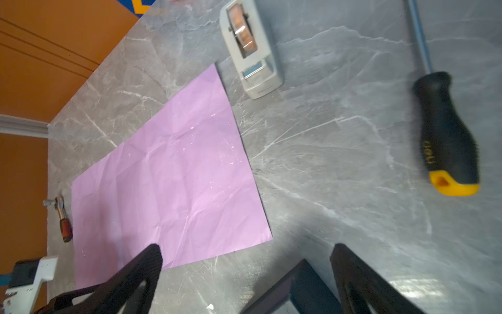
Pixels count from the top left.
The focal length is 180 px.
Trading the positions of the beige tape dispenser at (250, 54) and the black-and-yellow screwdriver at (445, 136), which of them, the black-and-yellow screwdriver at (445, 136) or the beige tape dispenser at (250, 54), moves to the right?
the beige tape dispenser
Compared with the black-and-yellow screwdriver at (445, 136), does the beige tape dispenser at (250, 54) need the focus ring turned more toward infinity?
yes
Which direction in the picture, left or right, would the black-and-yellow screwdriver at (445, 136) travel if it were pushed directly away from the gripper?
right
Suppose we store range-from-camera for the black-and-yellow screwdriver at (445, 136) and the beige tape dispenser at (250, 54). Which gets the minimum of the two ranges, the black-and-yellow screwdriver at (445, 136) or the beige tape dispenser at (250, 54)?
the black-and-yellow screwdriver
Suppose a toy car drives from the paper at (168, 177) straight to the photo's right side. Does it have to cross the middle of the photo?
yes
